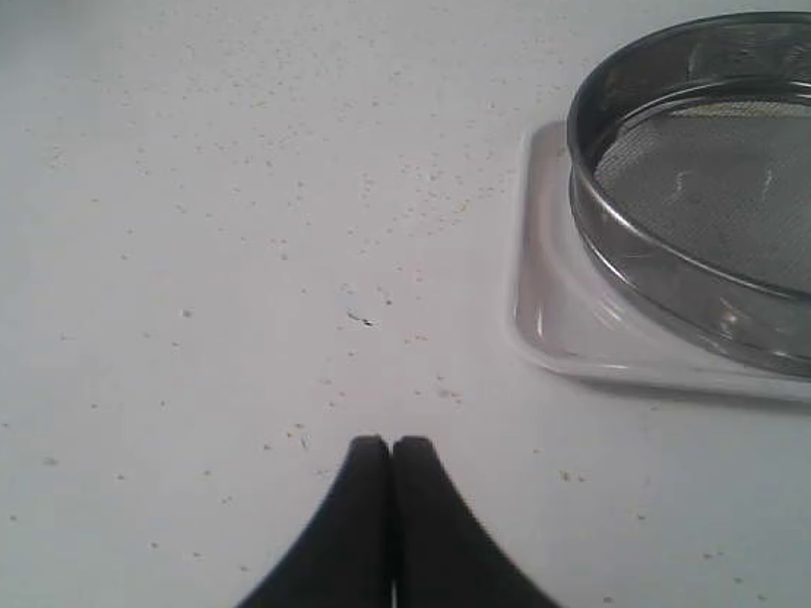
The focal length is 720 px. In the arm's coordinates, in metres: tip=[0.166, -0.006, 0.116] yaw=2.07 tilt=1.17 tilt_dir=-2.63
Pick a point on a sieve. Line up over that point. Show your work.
Sieve: at (732, 170)
Spot straight below the gripper: below the image
Error right in the image ≈ 0.175 m
Error up in the image ≈ 0.252 m
Image right, in the arm's axes = (cos(yaw), sin(yaw)) = (cos(2.07), sin(2.07)) = (-0.479, 0.878)
Image up, in the arm's axes = (-sin(yaw), cos(yaw)) = (-0.878, -0.479)
Move = error right × image right + error up × image up = 0.175 × (-0.479, 0.878) + 0.252 × (-0.878, -0.479) = (-0.305, 0.033) m
Target = tip + move = (0.166, -0.006) + (-0.305, 0.033) = (-0.139, 0.027) m
Length of the move = √((-0.305)² + 0.033²) = 0.307 m
Already lined up (within 0.02 m)? 0.307 ≥ 0.02, so no
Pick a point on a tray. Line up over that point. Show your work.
Tray: at (557, 309)
Spot straight below the gripper: below the image
Error right in the image ≈ 0.073 m
Error up in the image ≈ 0.167 m
Image right, in the arm's axes = (cos(yaw), sin(yaw)) = (cos(2.07), sin(2.07)) = (-0.479, 0.878)
Image up, in the arm's axes = (-sin(yaw), cos(yaw)) = (-0.878, -0.479)
Move = error right × image right + error up × image up = 0.073 × (-0.479, 0.878) + 0.167 × (-0.878, -0.479) = (-0.182, -0.016) m
Target = tip + move = (0.166, -0.006) + (-0.182, -0.016) = (-0.016, -0.022) m
Length of the move = √((-0.182)² + (-0.016)²) = 0.183 m
Already lined up (within 0.02 m)? 0.183 ≥ 0.02, so no
